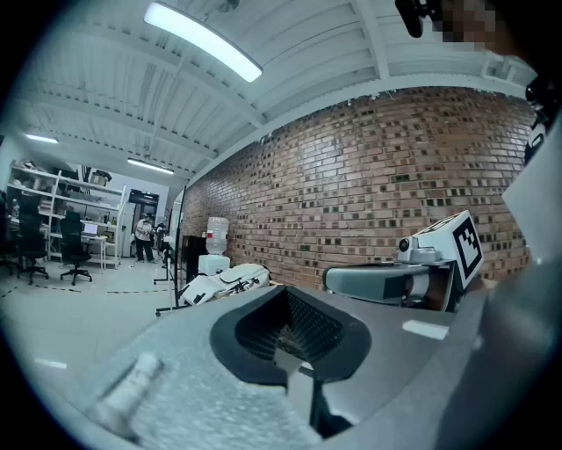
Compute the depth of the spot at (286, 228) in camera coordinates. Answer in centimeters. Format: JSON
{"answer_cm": 117.4}
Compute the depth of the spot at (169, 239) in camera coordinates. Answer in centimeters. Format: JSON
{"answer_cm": 188.4}
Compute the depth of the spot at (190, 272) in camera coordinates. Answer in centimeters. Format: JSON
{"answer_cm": 156.1}
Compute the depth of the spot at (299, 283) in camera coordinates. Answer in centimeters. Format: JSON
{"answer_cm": 103.0}
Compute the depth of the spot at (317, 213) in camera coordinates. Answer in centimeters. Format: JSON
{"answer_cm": 101.9}
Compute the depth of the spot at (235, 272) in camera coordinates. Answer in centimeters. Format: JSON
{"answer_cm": 86.8}
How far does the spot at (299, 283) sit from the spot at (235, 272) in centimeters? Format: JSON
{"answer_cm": 51.3}
